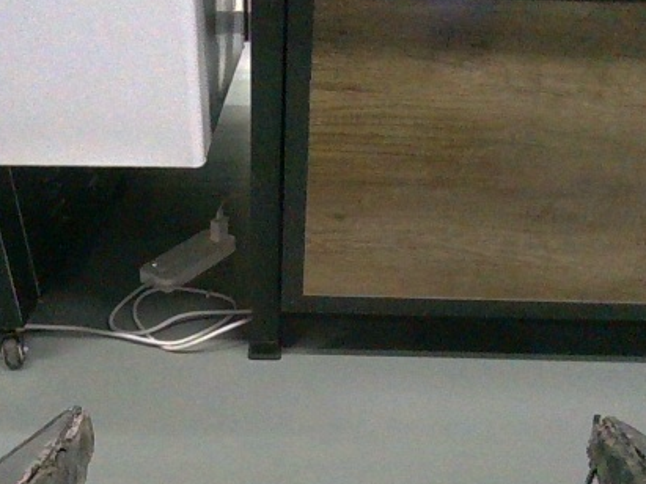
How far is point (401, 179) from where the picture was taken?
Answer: 34.1 inches.
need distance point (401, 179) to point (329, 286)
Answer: 7.7 inches.
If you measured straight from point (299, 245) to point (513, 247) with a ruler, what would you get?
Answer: 12.1 inches.
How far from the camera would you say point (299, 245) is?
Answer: 35.5 inches.
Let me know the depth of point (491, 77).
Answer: 32.0 inches.
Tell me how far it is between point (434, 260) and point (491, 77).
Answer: 10.3 inches.
